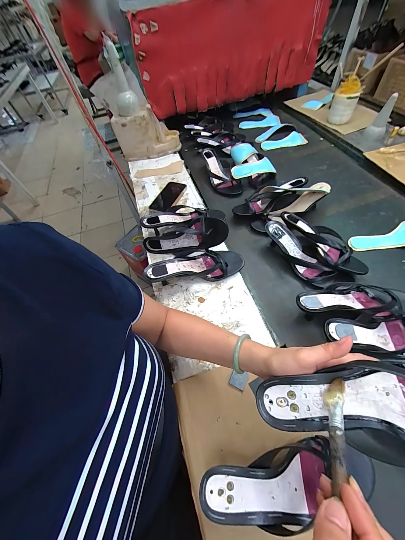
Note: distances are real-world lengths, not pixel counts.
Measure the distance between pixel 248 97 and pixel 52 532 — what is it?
146.1cm

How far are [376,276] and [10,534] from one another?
2.323ft

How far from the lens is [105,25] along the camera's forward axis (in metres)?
1.62

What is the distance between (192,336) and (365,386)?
0.765 ft

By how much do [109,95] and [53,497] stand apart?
4.089ft

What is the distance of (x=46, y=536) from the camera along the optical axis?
150 mm

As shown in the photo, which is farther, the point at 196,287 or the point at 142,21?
the point at 142,21

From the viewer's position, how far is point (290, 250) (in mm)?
549

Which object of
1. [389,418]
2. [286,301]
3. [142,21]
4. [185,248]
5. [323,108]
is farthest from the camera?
[323,108]

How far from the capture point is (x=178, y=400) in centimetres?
40.6

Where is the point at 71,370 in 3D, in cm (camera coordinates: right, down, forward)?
(-12.0, 9.2, 18.9)

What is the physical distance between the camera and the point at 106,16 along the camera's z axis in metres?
1.63

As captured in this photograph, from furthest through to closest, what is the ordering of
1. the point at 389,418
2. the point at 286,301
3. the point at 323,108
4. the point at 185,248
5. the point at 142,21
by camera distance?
the point at 323,108
the point at 142,21
the point at 185,248
the point at 286,301
the point at 389,418

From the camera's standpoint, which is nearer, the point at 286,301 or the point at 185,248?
the point at 286,301

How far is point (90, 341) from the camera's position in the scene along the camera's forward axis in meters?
0.21

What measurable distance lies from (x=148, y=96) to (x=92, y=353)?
1.09m

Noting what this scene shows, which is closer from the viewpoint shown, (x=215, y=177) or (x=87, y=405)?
(x=87, y=405)

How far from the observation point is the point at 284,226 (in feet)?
1.86

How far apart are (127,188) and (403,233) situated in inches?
43.25

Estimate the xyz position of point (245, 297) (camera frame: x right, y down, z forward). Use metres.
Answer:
(0.105, 0.067, 0.502)

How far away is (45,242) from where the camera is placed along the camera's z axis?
0.21 m

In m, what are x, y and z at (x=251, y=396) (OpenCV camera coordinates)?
(0.092, 0.240, 0.390)

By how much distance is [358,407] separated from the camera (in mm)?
233
